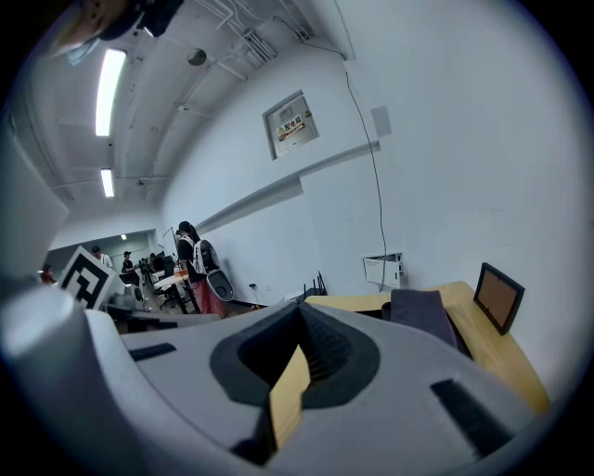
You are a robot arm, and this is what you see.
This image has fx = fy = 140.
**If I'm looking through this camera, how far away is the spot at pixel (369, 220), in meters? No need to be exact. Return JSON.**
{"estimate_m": 0.93}

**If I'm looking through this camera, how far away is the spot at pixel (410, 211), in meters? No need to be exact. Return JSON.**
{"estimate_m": 0.75}

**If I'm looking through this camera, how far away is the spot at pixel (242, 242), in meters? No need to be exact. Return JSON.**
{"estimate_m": 1.73}

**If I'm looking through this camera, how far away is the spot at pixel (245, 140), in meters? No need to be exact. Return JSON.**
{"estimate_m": 1.29}

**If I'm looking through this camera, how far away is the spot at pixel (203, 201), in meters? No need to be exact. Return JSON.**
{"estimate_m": 1.83}

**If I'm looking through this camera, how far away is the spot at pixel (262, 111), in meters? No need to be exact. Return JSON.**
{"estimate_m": 1.13}

